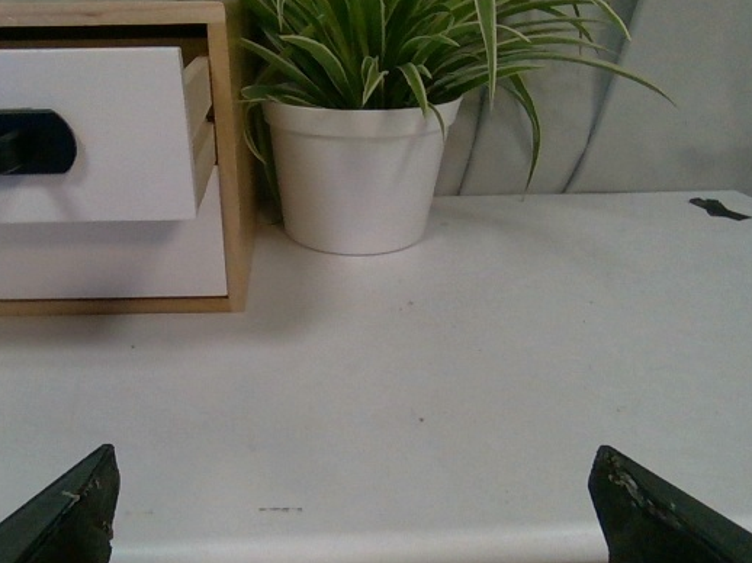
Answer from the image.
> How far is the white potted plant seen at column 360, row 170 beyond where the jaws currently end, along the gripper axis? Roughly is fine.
41 centimetres
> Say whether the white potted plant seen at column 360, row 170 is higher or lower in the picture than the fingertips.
higher
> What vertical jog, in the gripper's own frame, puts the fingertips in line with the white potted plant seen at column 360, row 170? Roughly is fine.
6 centimetres down
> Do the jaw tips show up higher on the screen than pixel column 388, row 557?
yes
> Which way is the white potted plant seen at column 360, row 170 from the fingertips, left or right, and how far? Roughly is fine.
5 centimetres right
